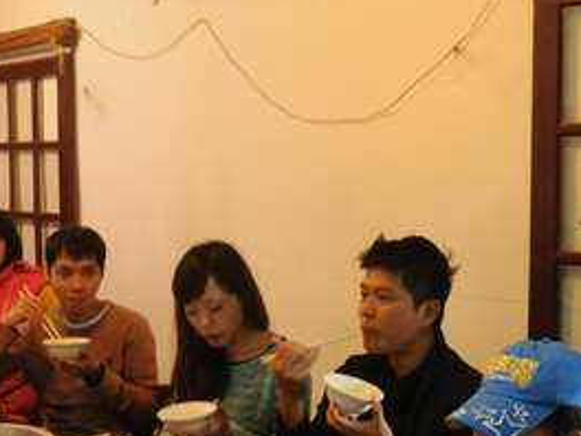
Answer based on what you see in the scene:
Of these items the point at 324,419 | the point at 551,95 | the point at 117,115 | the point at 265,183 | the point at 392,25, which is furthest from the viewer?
the point at 117,115

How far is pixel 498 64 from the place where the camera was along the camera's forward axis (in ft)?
9.89

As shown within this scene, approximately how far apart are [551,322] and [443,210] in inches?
22.7

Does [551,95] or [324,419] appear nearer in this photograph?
[324,419]

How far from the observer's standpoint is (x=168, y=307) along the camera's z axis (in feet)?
15.2

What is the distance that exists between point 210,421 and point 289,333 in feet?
5.39

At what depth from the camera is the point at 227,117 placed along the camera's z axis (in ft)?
13.8

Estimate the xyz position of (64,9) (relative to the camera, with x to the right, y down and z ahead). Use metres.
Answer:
(-1.16, -1.08, 5.26)

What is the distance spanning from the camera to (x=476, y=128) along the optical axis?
3094 millimetres

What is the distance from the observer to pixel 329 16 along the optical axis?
144 inches

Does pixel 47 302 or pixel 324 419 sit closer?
pixel 324 419

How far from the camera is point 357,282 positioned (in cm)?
358

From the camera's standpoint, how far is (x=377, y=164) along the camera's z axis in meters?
3.48

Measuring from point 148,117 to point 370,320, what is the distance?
2.63 m

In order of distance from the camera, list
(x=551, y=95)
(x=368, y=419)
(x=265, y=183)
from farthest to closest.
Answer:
(x=265, y=183), (x=551, y=95), (x=368, y=419)

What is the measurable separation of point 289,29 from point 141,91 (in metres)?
1.12

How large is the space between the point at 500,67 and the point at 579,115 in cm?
33

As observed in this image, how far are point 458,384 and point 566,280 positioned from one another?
2.48 feet

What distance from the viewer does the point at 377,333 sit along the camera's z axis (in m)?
2.31

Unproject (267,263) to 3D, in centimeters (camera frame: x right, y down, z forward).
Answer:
(-9, 19, 401)

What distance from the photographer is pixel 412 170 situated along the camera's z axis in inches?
131

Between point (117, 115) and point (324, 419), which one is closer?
point (324, 419)

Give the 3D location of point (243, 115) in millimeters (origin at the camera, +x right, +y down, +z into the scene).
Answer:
(-191, -425, 4112)
